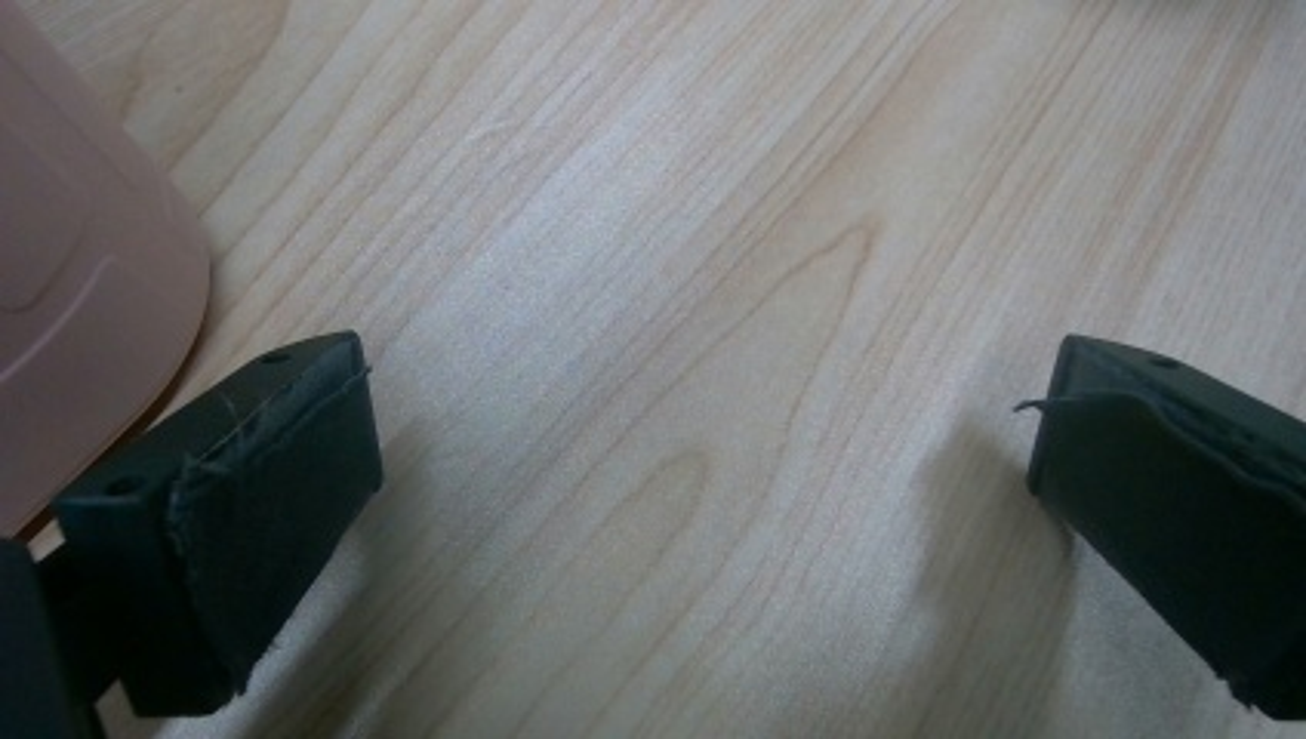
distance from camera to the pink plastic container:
3.3 in
